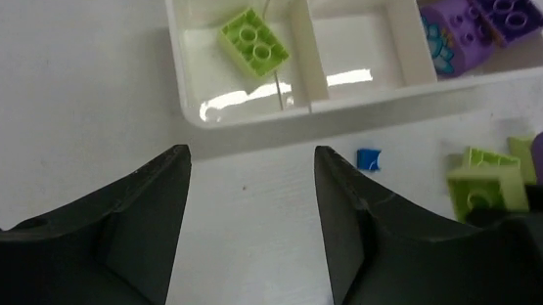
Let's figure out how wide the lime green brick at (247, 38) is.
=> Something like 46mm.
How far off is the lime green brick at (247, 38) from the white tray at (346, 22)?
=> Somewhere around 92mm.
